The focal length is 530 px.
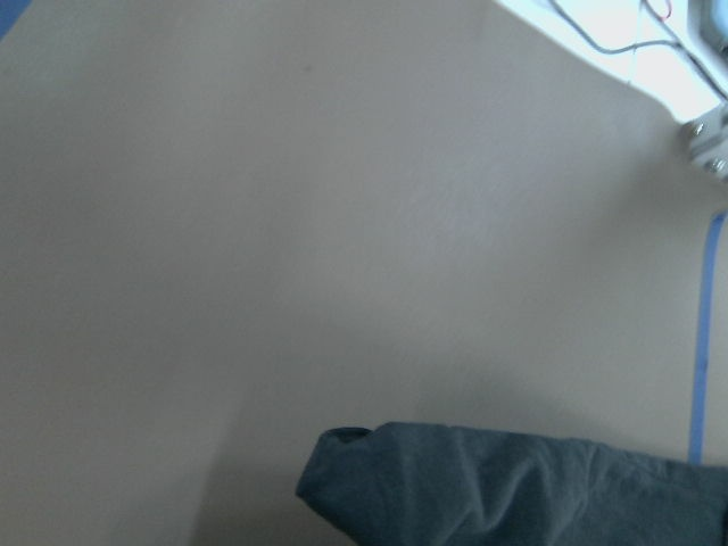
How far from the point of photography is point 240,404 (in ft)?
0.700

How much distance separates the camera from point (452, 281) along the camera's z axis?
26.7cm

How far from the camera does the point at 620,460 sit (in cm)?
26.7

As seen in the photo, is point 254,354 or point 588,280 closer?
point 254,354

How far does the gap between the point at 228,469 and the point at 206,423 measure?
1.9 cm

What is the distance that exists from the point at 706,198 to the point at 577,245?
0.418 ft

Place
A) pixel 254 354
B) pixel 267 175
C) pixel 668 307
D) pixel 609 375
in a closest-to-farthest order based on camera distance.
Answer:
1. pixel 254 354
2. pixel 267 175
3. pixel 609 375
4. pixel 668 307

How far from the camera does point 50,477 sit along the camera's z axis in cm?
18.4

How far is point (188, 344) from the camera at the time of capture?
0.696 ft

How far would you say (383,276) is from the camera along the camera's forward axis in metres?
0.253

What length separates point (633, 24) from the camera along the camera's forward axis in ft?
1.843

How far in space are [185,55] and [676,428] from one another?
0.322 meters

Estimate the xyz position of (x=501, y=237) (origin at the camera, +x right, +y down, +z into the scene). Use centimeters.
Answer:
(7.4, -2.1, 28.6)

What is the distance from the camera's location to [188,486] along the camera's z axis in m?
0.199

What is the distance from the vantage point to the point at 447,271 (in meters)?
0.267

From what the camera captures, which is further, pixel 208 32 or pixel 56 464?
pixel 208 32

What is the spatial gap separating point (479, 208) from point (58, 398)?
212mm

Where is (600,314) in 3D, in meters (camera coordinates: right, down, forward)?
(0.132, 0.022, 0.297)

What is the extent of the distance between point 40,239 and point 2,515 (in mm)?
98

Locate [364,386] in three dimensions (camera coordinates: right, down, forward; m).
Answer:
(0.000, 0.049, 0.235)

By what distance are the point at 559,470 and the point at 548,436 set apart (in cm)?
2.1

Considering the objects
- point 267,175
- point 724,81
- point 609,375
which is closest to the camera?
point 267,175

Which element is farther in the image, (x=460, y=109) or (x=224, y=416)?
(x=460, y=109)
